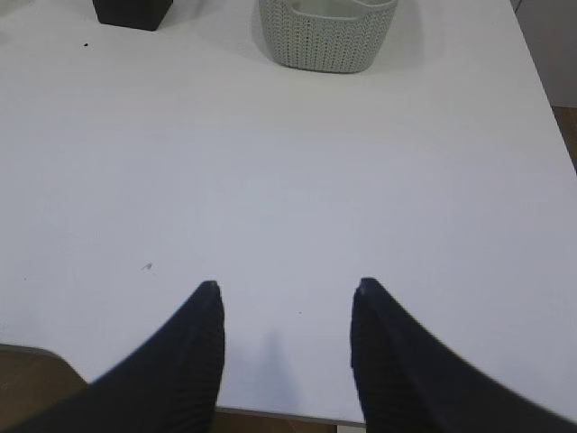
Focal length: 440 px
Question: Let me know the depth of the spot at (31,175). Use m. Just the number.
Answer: 0.401

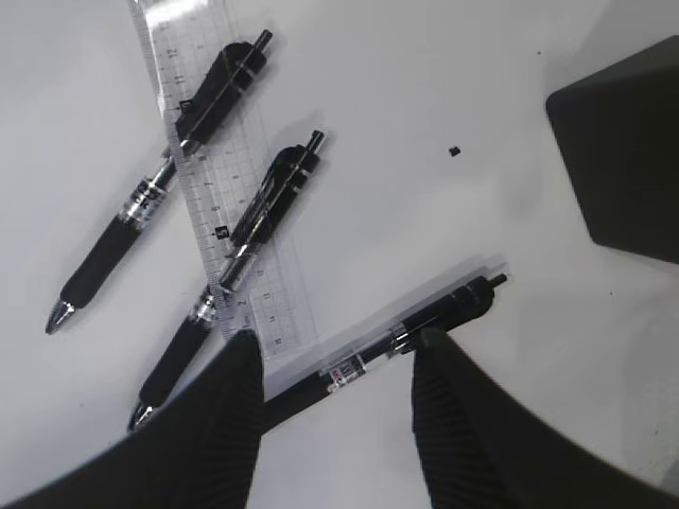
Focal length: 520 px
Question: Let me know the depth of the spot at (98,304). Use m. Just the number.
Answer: 0.217

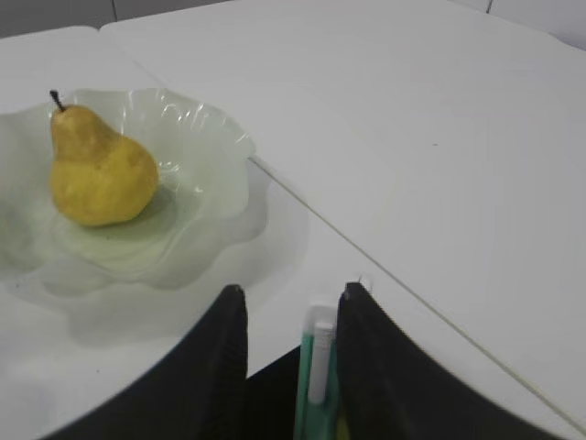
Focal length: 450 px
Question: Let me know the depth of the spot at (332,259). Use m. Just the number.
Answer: 0.337

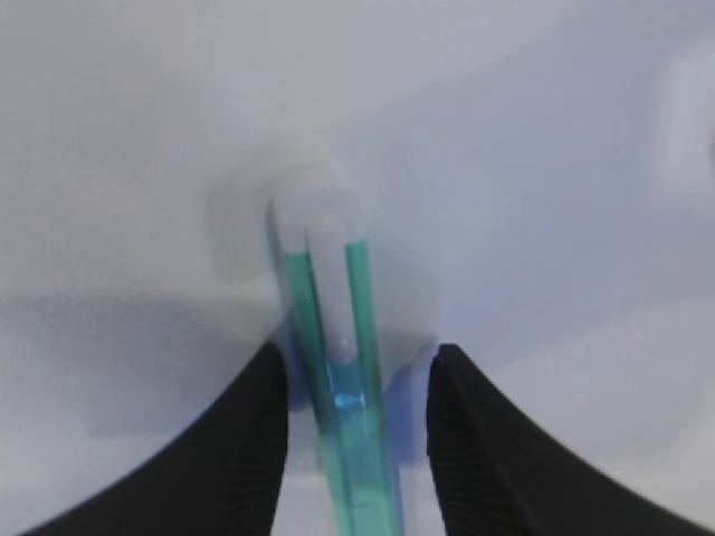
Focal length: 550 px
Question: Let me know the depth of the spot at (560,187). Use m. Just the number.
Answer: 0.113

